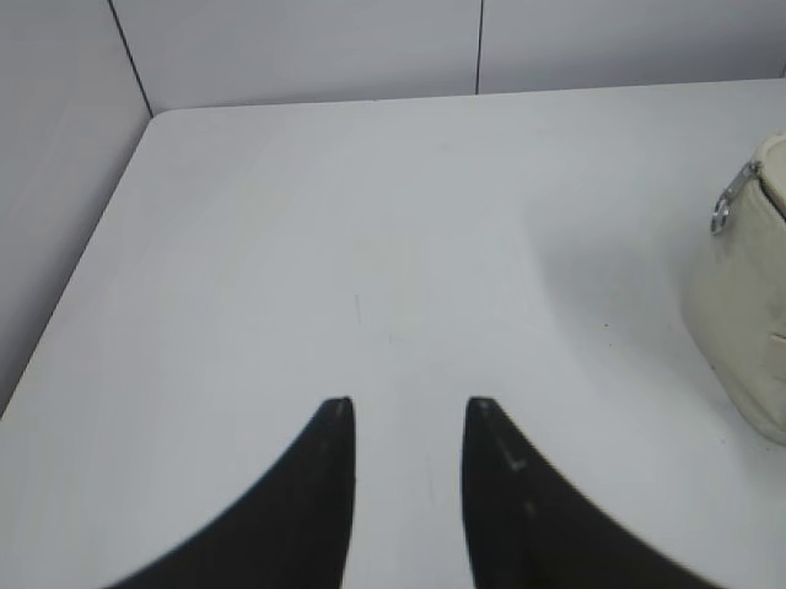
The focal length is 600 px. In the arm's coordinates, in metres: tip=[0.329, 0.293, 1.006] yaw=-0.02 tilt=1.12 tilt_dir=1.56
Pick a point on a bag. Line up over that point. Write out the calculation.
Bag: at (735, 297)
Going straight down, the gripper lands: below the image
Gap right in the image ≈ 0.209 m
Gap up in the image ≈ 0.200 m
Image right, in the arm's axes = (cos(yaw), sin(yaw)) = (cos(-0.02), sin(-0.02)) = (1.000, -0.020)
Image up, in the arm's axes = (-sin(yaw), cos(yaw)) = (0.020, 1.000)
Move = gap right × image right + gap up × image up = 0.209 × (1.000, -0.020) + 0.200 × (0.020, 1.000) = (0.213, 0.196) m
Goal = tip + move = (0.329, 0.293) + (0.213, 0.196) = (0.542, 0.489) m
Distance to move = √(0.213² + 0.196²) = 0.289 m
Lined up before moving (within 0.02 m)? 0.289 ≥ 0.02, so no
